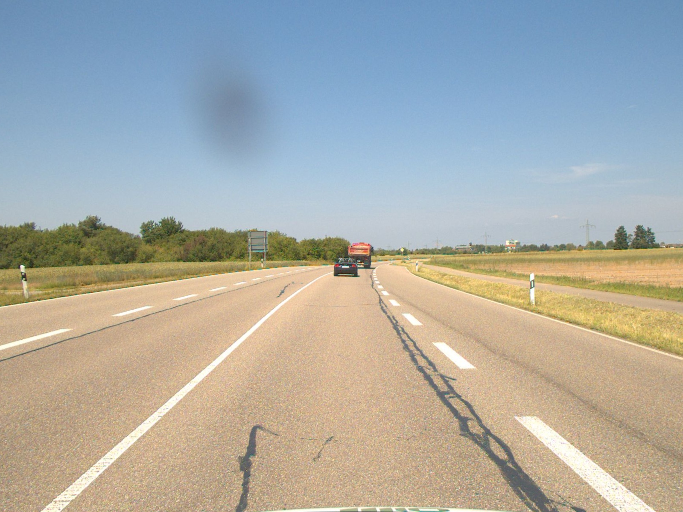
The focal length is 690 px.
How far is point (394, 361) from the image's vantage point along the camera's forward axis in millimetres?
10149

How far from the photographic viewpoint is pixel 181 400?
730 cm

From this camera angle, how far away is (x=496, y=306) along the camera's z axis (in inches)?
848

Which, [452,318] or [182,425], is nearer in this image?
[182,425]

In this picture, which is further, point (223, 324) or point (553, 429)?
point (223, 324)

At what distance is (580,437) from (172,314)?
13141 mm

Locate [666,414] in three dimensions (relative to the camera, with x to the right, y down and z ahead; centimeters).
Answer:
(321, 149, 675)

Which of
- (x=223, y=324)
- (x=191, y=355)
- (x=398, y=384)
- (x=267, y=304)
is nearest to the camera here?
(x=398, y=384)

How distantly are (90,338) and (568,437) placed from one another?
925 cm

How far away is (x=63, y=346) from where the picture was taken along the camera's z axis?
453 inches

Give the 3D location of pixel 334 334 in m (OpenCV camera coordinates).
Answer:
(-0.13, 1.46, 13.45)

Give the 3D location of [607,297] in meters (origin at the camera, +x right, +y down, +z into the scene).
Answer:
(10.18, 1.51, 26.15)

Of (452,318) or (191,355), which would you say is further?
(452,318)

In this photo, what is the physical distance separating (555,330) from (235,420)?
1010cm

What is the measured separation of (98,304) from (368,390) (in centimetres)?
1483

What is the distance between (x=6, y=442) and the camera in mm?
5685

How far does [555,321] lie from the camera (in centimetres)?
1669

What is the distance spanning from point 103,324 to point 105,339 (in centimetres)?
273

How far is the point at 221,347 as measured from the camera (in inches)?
452

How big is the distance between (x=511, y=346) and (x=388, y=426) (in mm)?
6272

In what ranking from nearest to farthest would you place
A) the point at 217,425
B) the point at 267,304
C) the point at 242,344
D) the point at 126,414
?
the point at 217,425 → the point at 126,414 → the point at 242,344 → the point at 267,304

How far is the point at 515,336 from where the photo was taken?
44.5 ft

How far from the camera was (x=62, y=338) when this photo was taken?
40.9ft
